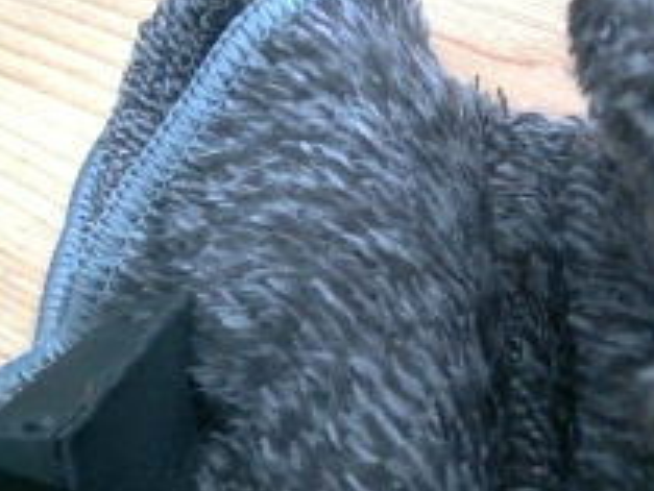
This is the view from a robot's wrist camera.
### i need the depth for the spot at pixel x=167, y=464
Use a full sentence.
The spot at pixel x=167, y=464 appears at a camera distance of 2.8 in.

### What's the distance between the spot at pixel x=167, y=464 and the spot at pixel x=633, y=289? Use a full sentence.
The direct distance between the spot at pixel x=167, y=464 and the spot at pixel x=633, y=289 works out to 2.2 in.

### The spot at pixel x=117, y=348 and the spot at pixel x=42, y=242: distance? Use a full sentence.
The distance of the spot at pixel x=117, y=348 from the spot at pixel x=42, y=242 is about 2.8 in.

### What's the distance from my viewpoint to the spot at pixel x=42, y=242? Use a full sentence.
The estimated depth of the spot at pixel x=42, y=242 from the camera is 5.2 in.

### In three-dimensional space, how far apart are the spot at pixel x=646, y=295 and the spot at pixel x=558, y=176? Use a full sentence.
A straight line from the spot at pixel x=646, y=295 to the spot at pixel x=558, y=176 would be 0.9 in long.

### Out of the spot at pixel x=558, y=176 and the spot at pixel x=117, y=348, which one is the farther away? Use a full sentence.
Seen from the camera, of the spot at pixel x=558, y=176 and the spot at pixel x=117, y=348 the further one is the spot at pixel x=558, y=176.

